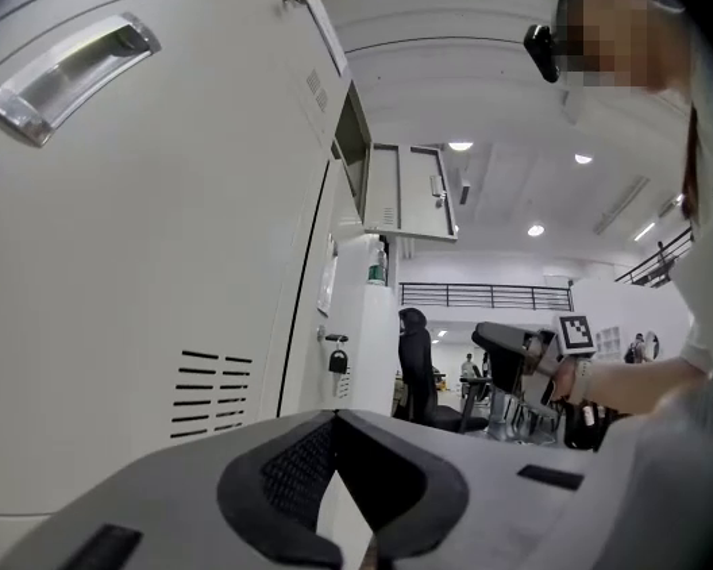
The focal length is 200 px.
- At what distance from the camera does the spot at (280, 304) appear in cm? Reply in plain English.
- The spot at (280, 304) appears at a camera distance of 19.9 cm.
- At what distance from the camera does the spot at (451, 181) appear in cm? Reply in plain English.
- The spot at (451, 181) appears at a camera distance of 453.9 cm.
- At what distance from the camera does the spot at (377, 384) appear in cm? Reply in plain English.
- The spot at (377, 384) appears at a camera distance of 51.0 cm.
- At what distance from the camera does the spot at (509, 181) appear in cm? Reply in plain English.
- The spot at (509, 181) appears at a camera distance of 405.4 cm.
- At what distance from the camera does the spot at (243, 166) appear in cm? Reply in plain English.
- The spot at (243, 166) appears at a camera distance of 14.9 cm.
- At what distance from the camera does the spot at (345, 116) appear in cm? Reply in plain English.
- The spot at (345, 116) appears at a camera distance of 60.0 cm.
- Please report the distance between the lens and the spot at (263, 274). (in cm) Reply in plain English.
- The camera sees the spot at (263, 274) at a depth of 17.7 cm.
- How far off is the spot at (509, 181) from the spot at (263, 274) in cm? Reply in plain English.
- Straight-line distance, the spot at (263, 274) to the spot at (509, 181): 591.3 cm.
